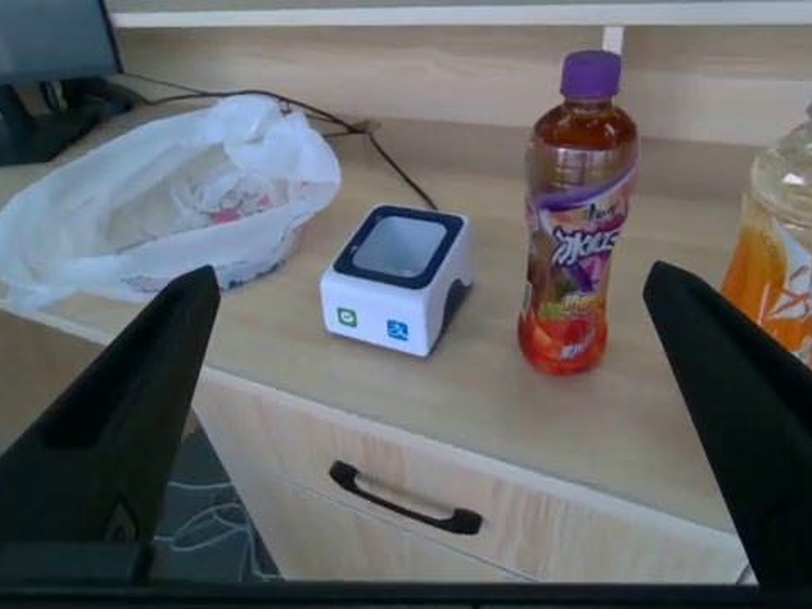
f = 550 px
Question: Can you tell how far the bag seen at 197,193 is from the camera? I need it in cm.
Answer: Around 68.0cm

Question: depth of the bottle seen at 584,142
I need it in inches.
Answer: Around 11.3in

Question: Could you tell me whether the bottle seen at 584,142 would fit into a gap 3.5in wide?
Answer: Yep

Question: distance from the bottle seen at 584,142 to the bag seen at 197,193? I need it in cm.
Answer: Around 52.5cm

